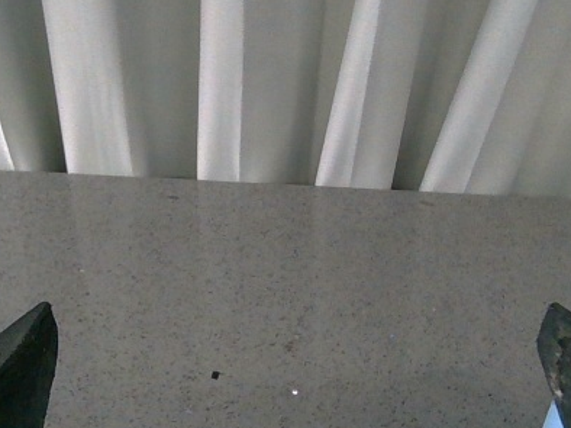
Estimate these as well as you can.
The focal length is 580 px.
Operator: farther from camera: point (60,106) or point (531,332)?
Robot: point (60,106)
Operator: Estimate depth: point (512,373). (Unit: cm)
Robot: 44.6
Operator: distance camera point (342,124)
(Unit: cm)
Robot: 60.5
Operator: Is point (445,234) further away from the camera than point (525,311)? Answer yes or no.
Robot: yes
Operator: Say the depth of point (409,12). (Unit: cm)
Robot: 54.0
Operator: I'm wondering how far point (531,332) is from point (512,373). (Unit: cm)
Robot: 5.4
